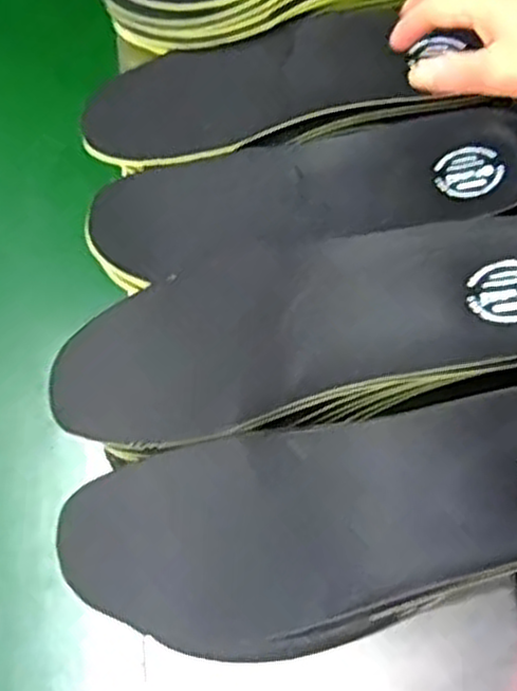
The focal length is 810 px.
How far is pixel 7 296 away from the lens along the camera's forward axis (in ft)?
2.032

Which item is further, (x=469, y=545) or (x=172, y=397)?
(x=172, y=397)

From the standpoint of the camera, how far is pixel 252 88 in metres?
0.553

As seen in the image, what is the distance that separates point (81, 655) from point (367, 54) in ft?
1.465

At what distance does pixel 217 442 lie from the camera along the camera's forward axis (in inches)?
18.28

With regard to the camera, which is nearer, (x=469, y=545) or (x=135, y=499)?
(x=469, y=545)

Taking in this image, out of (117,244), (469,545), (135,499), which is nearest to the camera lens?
(469,545)

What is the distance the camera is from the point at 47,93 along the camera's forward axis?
655 millimetres

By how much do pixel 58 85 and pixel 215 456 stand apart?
1.174 ft

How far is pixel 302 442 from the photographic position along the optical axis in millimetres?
447

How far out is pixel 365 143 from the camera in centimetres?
51.6

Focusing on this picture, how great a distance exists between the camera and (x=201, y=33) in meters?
0.570

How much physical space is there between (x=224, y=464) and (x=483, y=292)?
17.2 centimetres

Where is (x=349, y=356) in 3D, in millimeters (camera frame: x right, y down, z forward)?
(52, 6, 450)

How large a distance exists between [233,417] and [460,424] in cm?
13.1

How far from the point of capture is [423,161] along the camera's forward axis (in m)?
0.512

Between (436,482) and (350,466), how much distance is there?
1.85 inches

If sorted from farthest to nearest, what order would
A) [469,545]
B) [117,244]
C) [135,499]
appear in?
[117,244] > [135,499] > [469,545]

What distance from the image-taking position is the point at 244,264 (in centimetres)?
51.5

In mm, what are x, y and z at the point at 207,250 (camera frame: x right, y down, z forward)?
(-32, -63, 533)

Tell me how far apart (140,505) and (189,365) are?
8.8 centimetres

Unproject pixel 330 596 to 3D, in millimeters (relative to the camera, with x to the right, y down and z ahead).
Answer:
(39, 132, 429)

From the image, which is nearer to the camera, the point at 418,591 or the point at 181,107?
the point at 418,591
